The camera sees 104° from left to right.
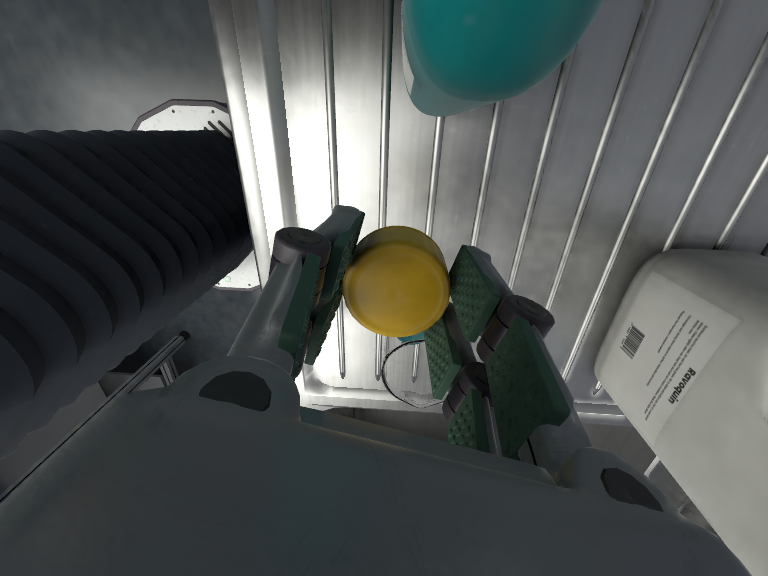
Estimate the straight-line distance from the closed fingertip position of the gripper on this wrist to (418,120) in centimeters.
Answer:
18.5

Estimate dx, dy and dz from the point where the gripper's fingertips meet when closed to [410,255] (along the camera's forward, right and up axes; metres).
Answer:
(-0.009, 0.005, 0.016)

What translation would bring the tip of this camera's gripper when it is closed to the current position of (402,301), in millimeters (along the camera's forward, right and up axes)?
(0, 3, -3)

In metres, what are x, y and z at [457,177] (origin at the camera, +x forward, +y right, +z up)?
(0.267, 0.065, 0.098)

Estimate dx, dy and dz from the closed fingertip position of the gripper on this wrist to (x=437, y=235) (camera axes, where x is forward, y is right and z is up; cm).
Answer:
(16.3, 4.7, 5.4)

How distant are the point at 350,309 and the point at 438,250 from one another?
0.047 m

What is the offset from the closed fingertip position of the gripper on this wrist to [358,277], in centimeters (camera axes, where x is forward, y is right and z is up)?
(-0.4, -1.6, 0.7)

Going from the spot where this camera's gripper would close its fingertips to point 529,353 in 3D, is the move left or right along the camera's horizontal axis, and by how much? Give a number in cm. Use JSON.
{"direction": "right", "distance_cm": 3.0}

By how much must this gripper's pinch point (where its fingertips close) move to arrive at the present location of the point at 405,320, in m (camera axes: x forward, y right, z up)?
(0.005, 0.004, -0.012)

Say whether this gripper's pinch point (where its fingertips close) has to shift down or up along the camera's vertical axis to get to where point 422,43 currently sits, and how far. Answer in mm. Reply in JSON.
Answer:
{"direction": "up", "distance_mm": 78}

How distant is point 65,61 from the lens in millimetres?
1003

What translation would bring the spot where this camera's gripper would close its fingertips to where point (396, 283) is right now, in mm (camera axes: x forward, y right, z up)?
(-3, 0, 4)

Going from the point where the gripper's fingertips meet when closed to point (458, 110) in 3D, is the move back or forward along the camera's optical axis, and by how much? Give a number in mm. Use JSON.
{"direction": "forward", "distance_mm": 31}

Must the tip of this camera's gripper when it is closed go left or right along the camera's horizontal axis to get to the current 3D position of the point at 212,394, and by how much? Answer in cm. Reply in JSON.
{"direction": "left", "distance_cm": 2.6}

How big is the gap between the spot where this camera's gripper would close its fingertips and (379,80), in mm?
198

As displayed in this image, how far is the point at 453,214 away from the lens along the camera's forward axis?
28.2 cm

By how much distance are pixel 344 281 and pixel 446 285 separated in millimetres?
43

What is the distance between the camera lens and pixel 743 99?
0.745 feet

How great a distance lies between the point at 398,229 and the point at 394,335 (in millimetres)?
48

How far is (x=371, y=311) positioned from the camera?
13.3 cm
